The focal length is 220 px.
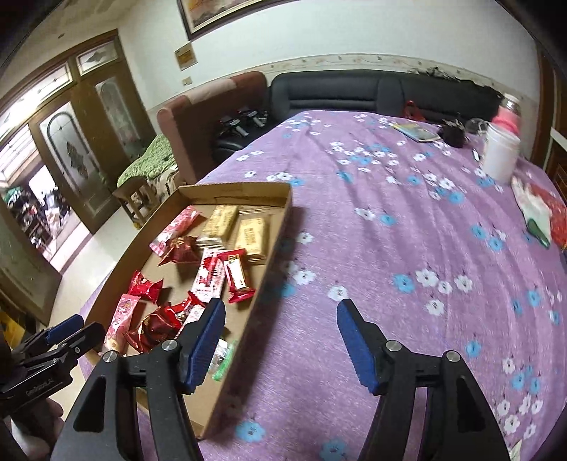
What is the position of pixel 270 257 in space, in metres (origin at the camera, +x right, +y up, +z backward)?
(-0.010, -0.013, -0.216)

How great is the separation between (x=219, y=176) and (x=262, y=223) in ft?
0.65

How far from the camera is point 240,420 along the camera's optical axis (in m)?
0.14

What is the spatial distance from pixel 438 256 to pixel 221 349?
249 mm

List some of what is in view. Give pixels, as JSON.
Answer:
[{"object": "plastic bag", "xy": [539, 212]}, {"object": "pink bottle", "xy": [510, 113]}, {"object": "white jar", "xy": [500, 152]}]

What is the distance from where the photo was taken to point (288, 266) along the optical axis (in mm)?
244

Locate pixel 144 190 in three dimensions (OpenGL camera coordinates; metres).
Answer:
(-1.194, 0.480, -1.611)

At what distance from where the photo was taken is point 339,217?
0.28 metres

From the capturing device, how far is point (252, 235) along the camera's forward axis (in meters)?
0.27

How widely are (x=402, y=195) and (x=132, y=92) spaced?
11.544 ft

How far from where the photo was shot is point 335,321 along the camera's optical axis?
7.54 inches

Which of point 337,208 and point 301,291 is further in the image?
point 337,208

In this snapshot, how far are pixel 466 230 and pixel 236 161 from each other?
17.57 inches

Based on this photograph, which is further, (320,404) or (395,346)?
(320,404)

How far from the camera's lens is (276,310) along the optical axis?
0.21 meters

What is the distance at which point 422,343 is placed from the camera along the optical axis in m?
0.15

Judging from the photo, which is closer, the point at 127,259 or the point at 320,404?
the point at 320,404

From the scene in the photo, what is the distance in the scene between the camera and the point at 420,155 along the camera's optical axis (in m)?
0.35
